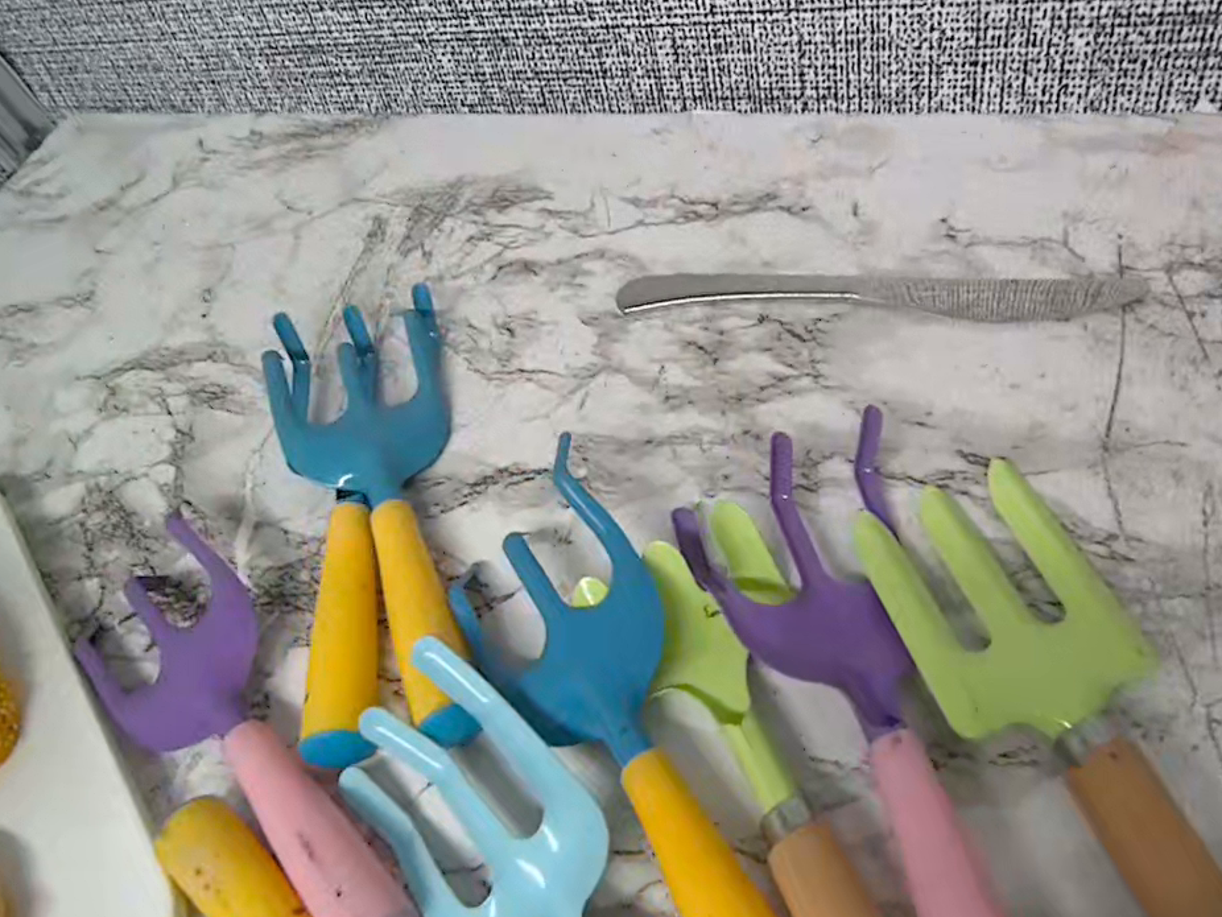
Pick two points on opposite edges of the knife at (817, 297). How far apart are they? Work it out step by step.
Actual span: about 23.1 cm
Edge pixels: (615, 297), (1144, 299)
Span in pixels = sqrt((1144 - 615)^2 + (299 - 297)^2) = 529 px
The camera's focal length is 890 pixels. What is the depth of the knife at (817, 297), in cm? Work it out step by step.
Distance from the camera = focal length * actual span / span in pixels = 890 * 23.1 / 529 = 38.9 cm
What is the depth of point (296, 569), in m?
0.392
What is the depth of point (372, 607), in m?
0.356
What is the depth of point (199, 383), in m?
0.471
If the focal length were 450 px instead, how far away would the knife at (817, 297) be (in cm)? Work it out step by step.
Distance from the camera = focal length * actual span / span in pixels = 450 * 23.1 / 529 = 19.7 cm
